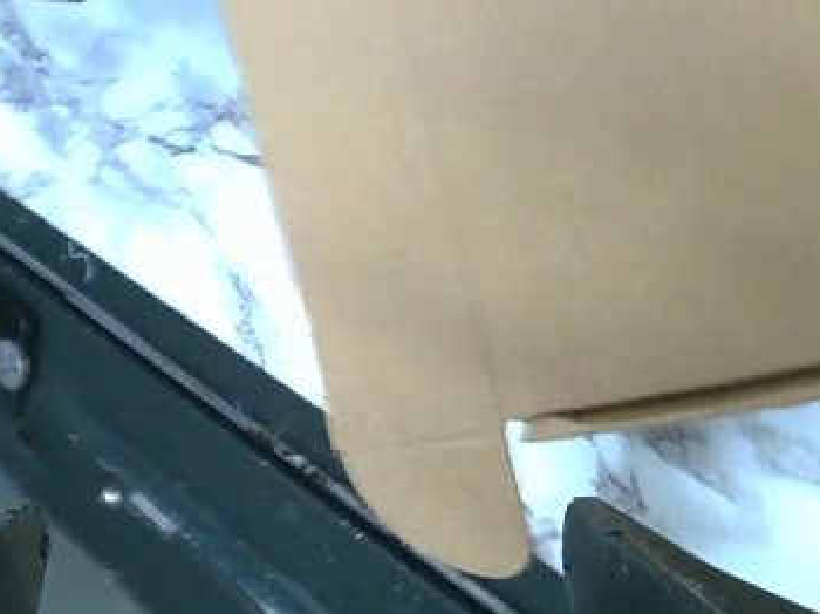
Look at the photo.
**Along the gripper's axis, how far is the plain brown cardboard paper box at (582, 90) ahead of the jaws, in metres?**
That'd be 0.098 metres.

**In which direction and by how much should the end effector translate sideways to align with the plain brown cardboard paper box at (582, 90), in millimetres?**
Close to 60 millimetres to the right.

